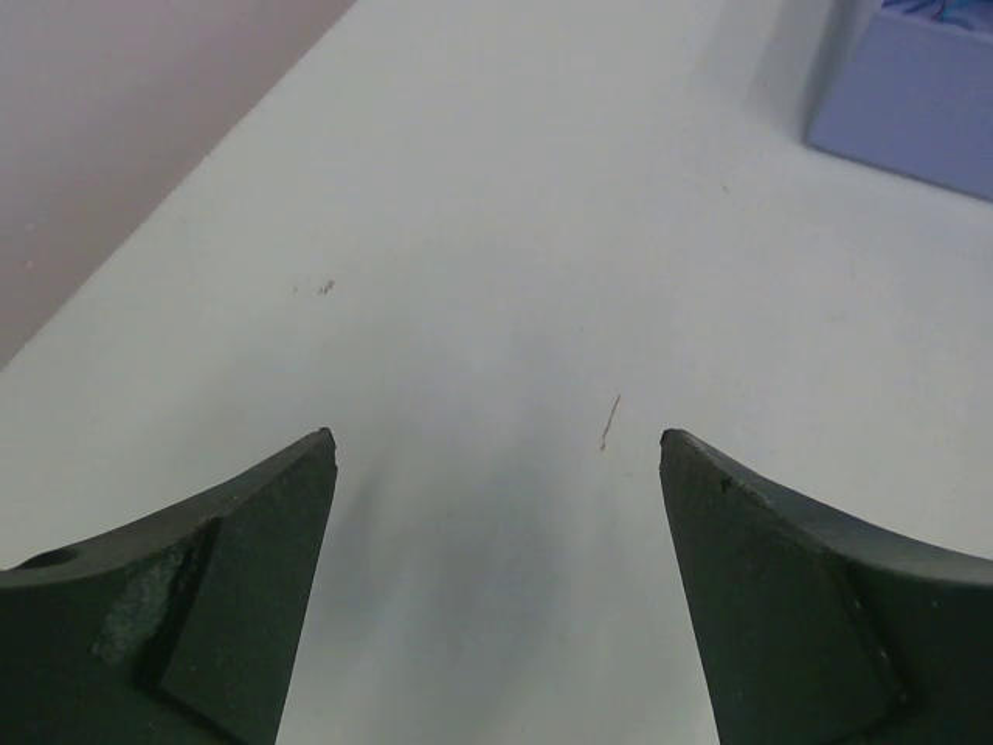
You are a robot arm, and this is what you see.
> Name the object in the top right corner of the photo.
a bluish-purple box
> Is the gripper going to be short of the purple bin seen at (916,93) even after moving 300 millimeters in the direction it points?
No
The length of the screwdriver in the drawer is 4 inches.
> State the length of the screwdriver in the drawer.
The screwdriver in the drawer is 4 inches long.
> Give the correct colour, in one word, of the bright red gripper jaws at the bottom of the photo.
Black
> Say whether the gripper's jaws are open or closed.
open
